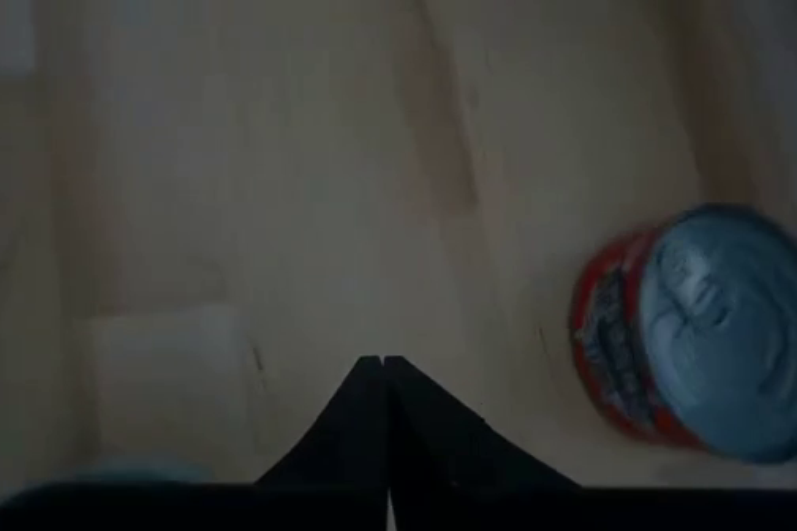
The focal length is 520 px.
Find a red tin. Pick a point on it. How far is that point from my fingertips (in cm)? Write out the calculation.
Where the fingertips would meet: at (382, 374), depth ≈ 10.9 cm
Red tin: at (707, 335), depth ≈ 16.3 cm
Ahead = object depth - fingertip depth = 16.3 - 10.9 = 5.4 cm
Right of the fingertips ≈ 11.0 cm
Down from the fingertips ≈ -0.3 cm
Straight-line distance = √(ahead² + right² + down²) = √(5.4² + 11.0² + (-0.3)²) = 12.3 cm
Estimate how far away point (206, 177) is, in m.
0.162
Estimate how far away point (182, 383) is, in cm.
14.8
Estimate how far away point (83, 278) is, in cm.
14.6
